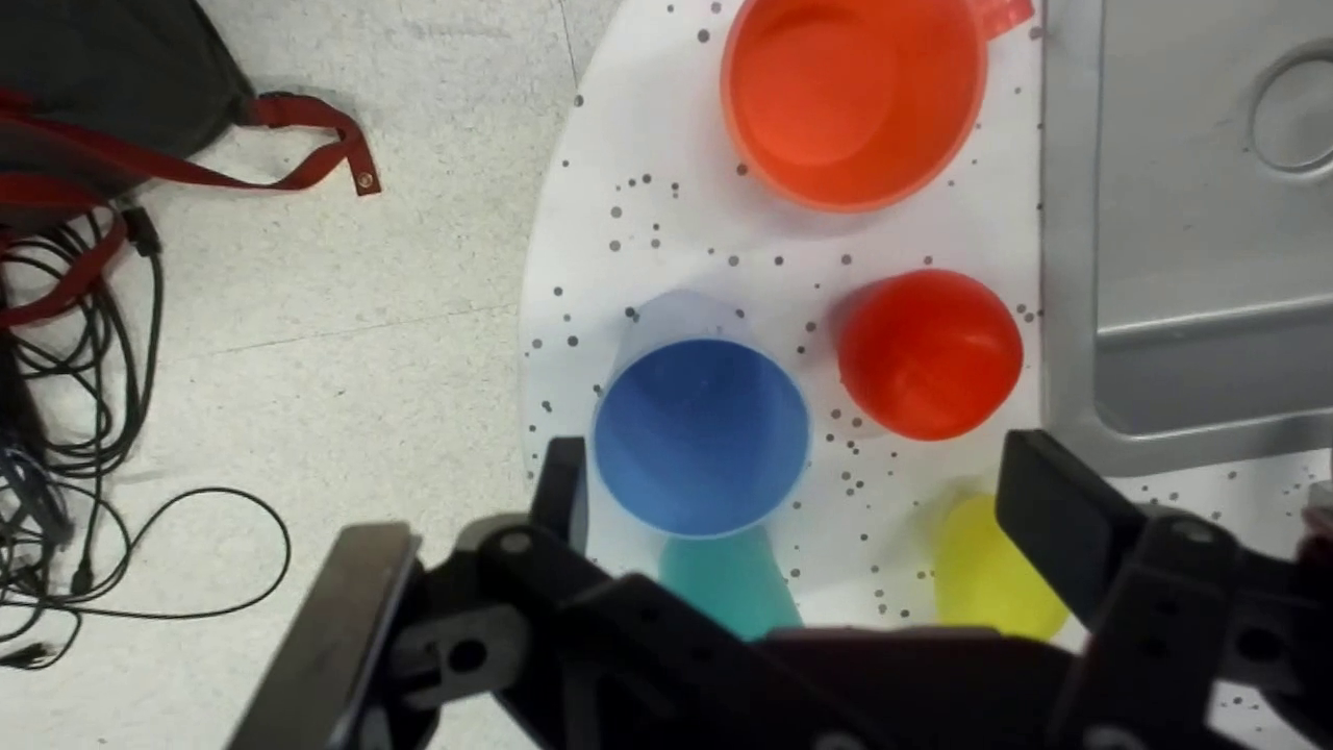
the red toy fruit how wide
~45 millimeters
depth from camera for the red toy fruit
~192 millimeters
